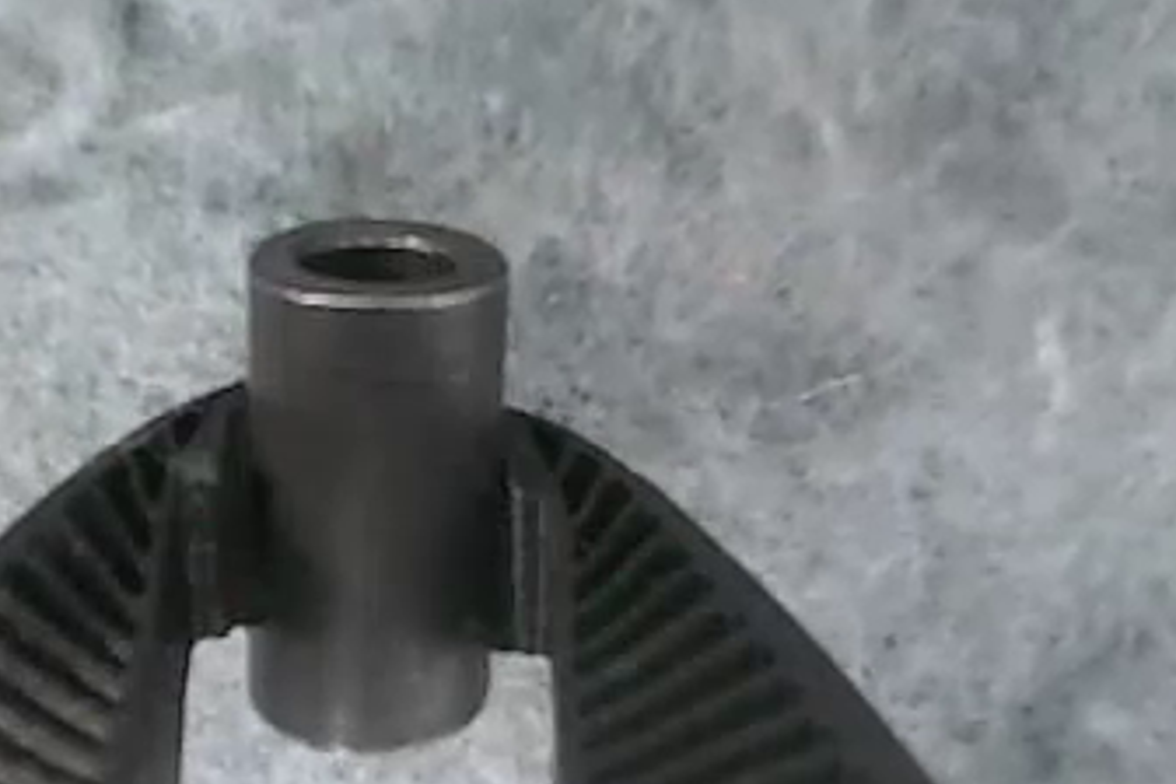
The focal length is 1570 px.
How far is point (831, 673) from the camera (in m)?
0.095
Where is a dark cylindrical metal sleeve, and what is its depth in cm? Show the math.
Pixel: (376, 348)
Endpoints: (385, 222), (385, 750)
Apparent size = 750 - 222 = 528 px
Physical size ≈ 3.9 cm
Depth = focal length × physical size / apparent size = 1570 × 3.9 / 528 = 11.6 cm
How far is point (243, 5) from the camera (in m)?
0.126
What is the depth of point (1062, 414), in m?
0.134
